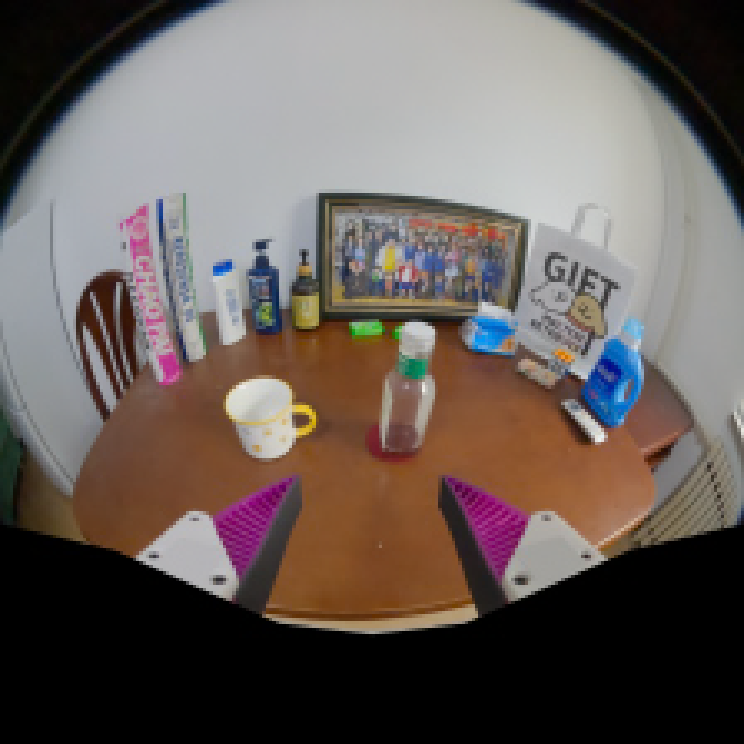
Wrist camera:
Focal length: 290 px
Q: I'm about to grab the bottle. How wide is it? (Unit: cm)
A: Approximately 6.1 cm
